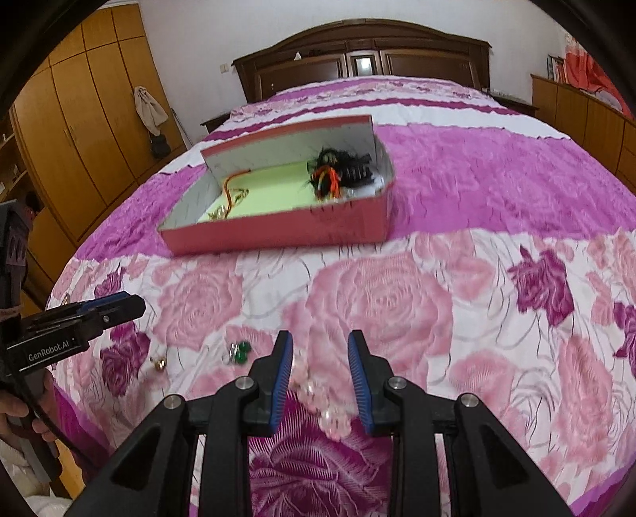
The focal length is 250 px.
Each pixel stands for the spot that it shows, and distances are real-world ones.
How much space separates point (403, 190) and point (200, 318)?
251 mm

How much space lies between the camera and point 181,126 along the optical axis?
6.107 feet

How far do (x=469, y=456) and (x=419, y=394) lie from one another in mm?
29

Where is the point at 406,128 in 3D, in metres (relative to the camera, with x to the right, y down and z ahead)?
(0.191, -0.320, 0.432)

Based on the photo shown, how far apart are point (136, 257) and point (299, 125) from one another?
31.3 centimetres

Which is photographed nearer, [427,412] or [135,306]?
[427,412]

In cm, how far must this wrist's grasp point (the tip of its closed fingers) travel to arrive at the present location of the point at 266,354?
5.9

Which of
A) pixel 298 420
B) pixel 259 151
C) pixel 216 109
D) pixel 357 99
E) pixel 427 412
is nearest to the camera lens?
pixel 427 412

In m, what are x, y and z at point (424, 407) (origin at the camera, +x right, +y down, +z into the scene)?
(0.033, 0.041, 0.063)

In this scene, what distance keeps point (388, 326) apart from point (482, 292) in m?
0.083

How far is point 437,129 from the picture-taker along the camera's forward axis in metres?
0.416

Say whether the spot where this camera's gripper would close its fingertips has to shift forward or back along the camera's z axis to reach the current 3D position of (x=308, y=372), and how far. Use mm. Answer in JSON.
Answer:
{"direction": "forward", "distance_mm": 25}

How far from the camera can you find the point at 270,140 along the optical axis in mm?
301

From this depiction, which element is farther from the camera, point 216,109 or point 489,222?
point 216,109

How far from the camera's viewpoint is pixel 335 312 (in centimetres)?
18.0

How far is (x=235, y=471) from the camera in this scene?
0.042m

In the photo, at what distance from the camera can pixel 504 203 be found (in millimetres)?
218

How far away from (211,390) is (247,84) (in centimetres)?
221.7

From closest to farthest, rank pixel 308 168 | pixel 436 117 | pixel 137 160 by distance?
1. pixel 308 168
2. pixel 436 117
3. pixel 137 160

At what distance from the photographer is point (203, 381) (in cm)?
15.9

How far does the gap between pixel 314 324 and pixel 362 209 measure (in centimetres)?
10.0

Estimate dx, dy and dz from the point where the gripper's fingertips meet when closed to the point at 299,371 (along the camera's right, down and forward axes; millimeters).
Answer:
(-14, 27, 26)

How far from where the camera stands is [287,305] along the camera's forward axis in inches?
7.61

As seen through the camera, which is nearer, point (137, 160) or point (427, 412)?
point (427, 412)

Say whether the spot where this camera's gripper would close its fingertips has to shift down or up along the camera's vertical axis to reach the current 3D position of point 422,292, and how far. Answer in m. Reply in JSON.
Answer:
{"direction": "up", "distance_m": 0.025}

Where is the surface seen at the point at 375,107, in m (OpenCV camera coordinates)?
(0.180, -0.539, 0.628)

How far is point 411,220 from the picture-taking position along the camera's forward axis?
0.717ft
